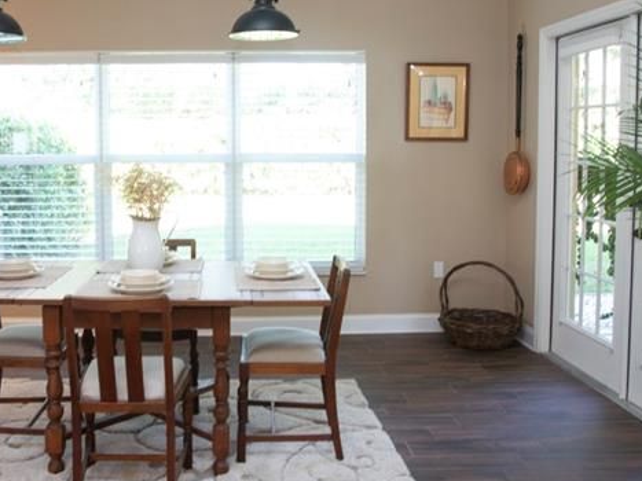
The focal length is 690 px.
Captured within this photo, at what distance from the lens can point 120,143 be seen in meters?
4.72

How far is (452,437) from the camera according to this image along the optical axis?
11.4 ft

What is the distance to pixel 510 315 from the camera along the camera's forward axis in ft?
16.6

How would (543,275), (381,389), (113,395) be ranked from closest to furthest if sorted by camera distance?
1. (113,395)
2. (381,389)
3. (543,275)

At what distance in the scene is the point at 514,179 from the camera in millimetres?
4873

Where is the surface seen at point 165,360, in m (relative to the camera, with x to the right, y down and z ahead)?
(-0.60, 0.45, 2.62)

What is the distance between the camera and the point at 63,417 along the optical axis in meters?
3.25

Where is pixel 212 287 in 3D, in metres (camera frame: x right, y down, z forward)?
(-0.49, 0.21, 3.06)

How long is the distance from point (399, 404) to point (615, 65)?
2.17 meters

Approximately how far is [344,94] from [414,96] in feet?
1.61

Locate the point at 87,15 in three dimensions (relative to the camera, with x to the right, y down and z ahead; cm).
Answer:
(-163, -157, 456)

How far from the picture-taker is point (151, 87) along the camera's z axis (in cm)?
471

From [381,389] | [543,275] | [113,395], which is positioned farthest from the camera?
[543,275]

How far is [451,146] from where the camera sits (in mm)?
5073

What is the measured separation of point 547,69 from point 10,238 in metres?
3.81

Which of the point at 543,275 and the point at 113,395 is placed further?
the point at 543,275

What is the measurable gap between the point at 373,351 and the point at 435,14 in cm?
238

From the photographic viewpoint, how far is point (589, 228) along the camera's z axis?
4.31 metres

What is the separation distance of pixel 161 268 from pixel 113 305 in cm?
100

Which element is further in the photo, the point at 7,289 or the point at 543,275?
the point at 543,275

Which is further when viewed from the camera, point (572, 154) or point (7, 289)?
point (572, 154)

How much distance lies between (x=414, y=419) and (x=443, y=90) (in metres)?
2.40

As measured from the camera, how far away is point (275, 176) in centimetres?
492
